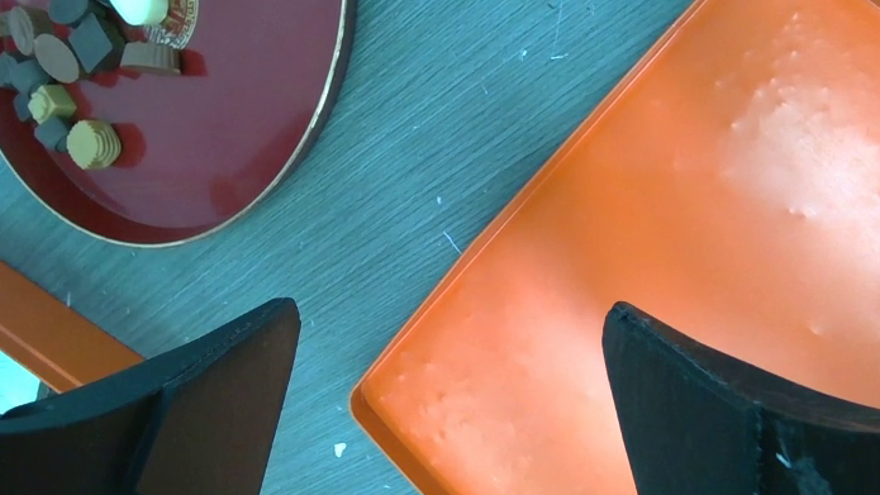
Question: Is your hand currently to the right of the red plate at pixel (x=219, y=127)?
Answer: Yes

Question: The red plate at pixel (x=219, y=127) needs to end up where the chocolate at pixel (x=152, y=57) is; how far left/right, up/down and forward/back should it go by the camera's axes? (Unit: millimetres)
Answer: Left: 33 millimetres, up: 37 millimetres, back: 17 millimetres

